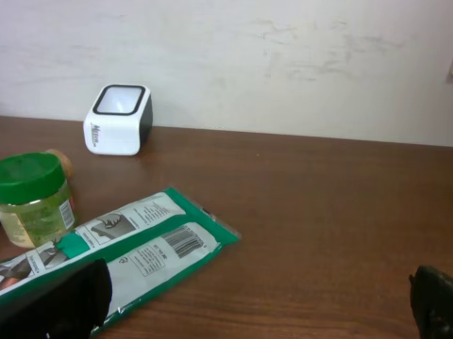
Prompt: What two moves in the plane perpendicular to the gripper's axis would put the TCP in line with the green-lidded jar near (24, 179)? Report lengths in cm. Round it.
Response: 22 centimetres left and 6 centimetres down.

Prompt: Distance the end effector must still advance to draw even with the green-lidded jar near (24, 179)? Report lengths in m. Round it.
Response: 0.18 metres.

